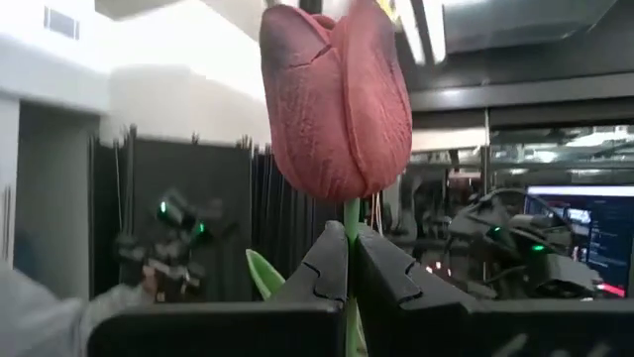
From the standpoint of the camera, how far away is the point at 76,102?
9.780 feet

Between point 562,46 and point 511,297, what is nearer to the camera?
point 511,297

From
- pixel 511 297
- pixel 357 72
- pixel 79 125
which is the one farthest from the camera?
pixel 79 125

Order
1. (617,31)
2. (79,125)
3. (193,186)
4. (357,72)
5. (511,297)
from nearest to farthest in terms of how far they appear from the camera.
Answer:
(357,72) → (511,297) → (193,186) → (617,31) → (79,125)

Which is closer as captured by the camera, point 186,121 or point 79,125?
point 186,121

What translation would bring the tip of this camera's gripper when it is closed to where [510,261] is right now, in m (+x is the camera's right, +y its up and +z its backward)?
(0.227, -0.086, -0.293)

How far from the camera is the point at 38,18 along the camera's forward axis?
8.841 ft

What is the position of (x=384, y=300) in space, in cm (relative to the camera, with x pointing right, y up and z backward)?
(1.3, -2.5, -6.6)

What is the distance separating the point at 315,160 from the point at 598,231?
112.8 centimetres

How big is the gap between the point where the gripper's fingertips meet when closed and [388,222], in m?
3.604

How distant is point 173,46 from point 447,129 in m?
2.754

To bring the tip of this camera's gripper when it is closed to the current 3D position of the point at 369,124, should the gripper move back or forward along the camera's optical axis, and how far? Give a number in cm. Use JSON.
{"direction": "back", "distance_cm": 3.5}

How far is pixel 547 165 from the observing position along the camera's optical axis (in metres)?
2.993

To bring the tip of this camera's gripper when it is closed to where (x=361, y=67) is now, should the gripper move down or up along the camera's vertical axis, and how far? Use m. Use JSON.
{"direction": "up", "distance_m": 0.044}

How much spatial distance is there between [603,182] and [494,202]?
0.720 metres

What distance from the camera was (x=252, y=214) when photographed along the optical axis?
255.6 centimetres

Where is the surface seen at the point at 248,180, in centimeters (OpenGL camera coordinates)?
(-58.6, -2.0, -250.5)

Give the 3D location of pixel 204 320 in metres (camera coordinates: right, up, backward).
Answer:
(-0.013, -0.016, -0.035)

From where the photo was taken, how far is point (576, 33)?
2.615 metres

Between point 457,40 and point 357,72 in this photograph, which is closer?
point 357,72

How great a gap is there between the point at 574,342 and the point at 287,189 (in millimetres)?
2760

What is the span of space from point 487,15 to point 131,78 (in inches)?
127.59

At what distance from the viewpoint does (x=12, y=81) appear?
2.575m

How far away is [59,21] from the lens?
9.273ft

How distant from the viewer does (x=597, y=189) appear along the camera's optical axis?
90.8cm

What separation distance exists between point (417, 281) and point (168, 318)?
4.8 centimetres

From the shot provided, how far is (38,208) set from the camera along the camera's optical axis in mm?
2977
